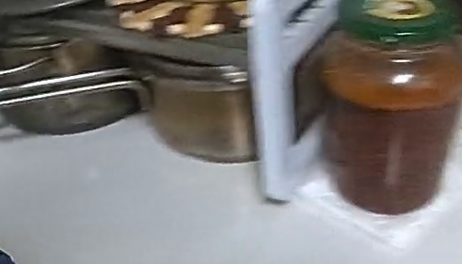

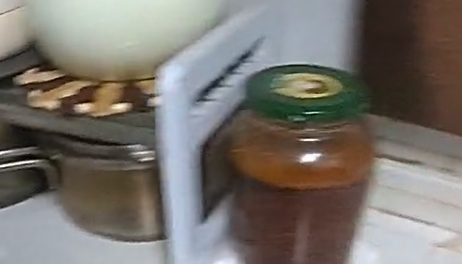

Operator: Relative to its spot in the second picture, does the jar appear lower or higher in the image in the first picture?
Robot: higher
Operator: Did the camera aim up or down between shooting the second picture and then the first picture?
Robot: down
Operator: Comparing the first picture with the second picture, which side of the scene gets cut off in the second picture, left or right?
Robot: left
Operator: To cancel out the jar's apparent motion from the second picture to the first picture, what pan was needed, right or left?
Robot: right
